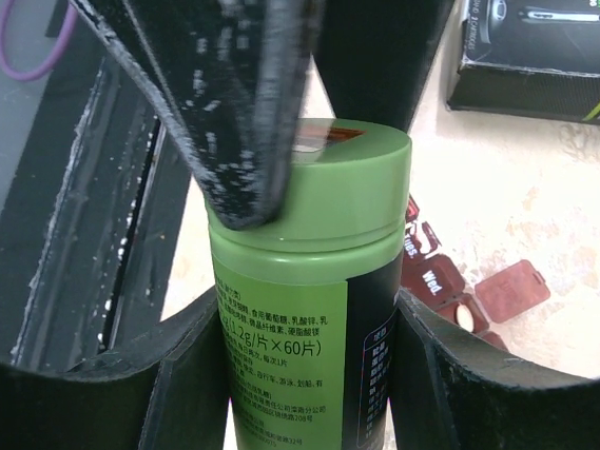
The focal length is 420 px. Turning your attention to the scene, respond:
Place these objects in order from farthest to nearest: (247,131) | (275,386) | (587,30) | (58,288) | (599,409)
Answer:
1. (58,288)
2. (587,30)
3. (275,386)
4. (247,131)
5. (599,409)

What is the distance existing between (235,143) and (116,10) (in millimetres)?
30

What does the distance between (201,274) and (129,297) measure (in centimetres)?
6.1

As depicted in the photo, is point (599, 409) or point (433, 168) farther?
point (433, 168)

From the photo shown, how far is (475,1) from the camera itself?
0.291 m

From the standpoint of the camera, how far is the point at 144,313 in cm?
31.3

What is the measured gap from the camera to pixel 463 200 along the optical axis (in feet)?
0.996

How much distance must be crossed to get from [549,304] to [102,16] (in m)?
0.301

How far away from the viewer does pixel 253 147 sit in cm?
6.4

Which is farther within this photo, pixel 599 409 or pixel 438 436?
pixel 438 436

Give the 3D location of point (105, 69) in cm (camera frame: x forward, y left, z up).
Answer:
(37.6, 17.2, 13.9)

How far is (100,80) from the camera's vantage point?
14.69 inches

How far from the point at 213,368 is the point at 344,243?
0.051 m

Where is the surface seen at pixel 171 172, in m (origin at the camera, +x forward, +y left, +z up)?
(0.347, 0.106, 0.043)

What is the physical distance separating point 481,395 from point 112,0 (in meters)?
0.085

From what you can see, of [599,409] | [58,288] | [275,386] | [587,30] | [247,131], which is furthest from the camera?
[58,288]

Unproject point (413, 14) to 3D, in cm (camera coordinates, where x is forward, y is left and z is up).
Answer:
(9.6, -2.6, 4.9)

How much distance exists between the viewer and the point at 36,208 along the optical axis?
34.1cm

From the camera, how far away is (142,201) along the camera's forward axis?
340 millimetres

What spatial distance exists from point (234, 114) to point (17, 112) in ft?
1.315

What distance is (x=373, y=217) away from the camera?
0.084 m

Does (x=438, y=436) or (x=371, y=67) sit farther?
(x=371, y=67)

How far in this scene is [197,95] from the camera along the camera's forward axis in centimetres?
6.4
